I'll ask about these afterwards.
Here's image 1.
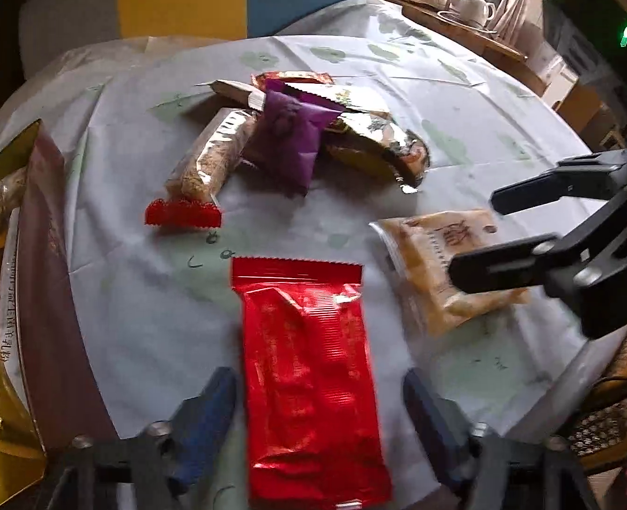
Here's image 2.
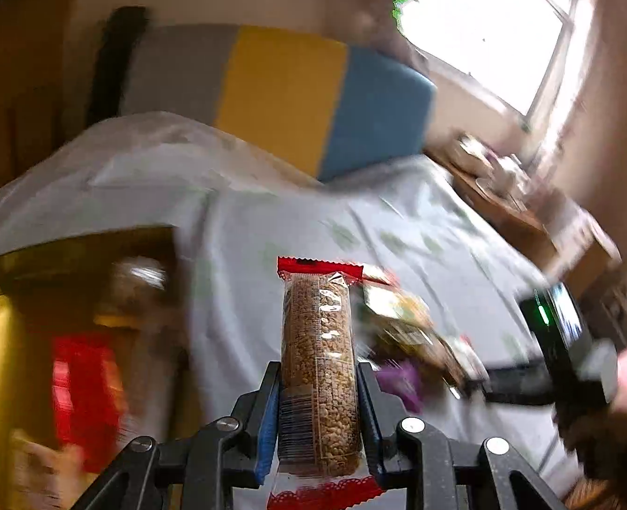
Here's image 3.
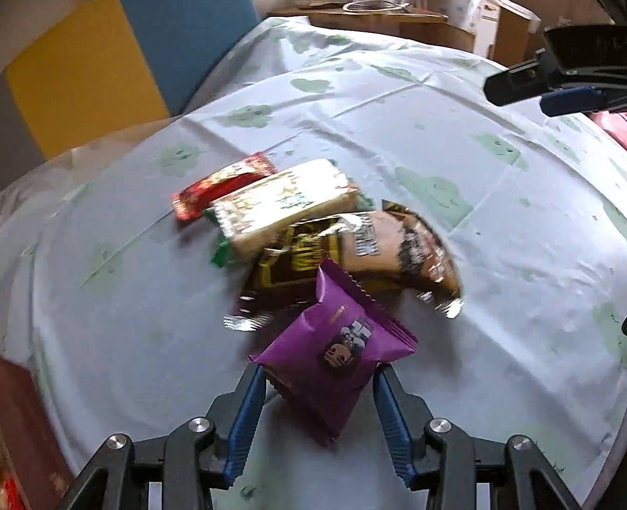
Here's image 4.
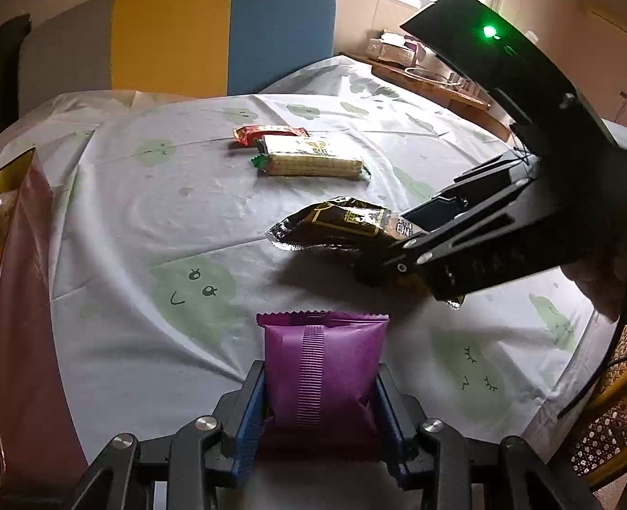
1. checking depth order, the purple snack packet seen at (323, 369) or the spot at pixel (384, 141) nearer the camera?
purple snack packet seen at (323, 369)
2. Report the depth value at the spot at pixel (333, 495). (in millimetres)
84
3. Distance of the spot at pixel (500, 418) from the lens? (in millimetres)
115
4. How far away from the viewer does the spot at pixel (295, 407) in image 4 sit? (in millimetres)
87
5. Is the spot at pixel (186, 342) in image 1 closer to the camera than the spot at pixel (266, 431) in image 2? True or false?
false
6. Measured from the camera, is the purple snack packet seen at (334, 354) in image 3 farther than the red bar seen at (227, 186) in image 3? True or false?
false
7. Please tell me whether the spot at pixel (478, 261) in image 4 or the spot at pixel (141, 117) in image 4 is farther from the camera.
spot at pixel (141, 117) in image 4
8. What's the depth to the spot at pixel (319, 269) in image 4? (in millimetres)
172
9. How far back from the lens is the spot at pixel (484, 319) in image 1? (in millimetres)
147
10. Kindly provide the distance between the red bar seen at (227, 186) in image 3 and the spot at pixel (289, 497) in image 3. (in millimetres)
202
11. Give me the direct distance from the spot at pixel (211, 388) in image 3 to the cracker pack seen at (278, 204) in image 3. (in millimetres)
115
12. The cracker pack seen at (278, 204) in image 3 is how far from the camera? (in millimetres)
180
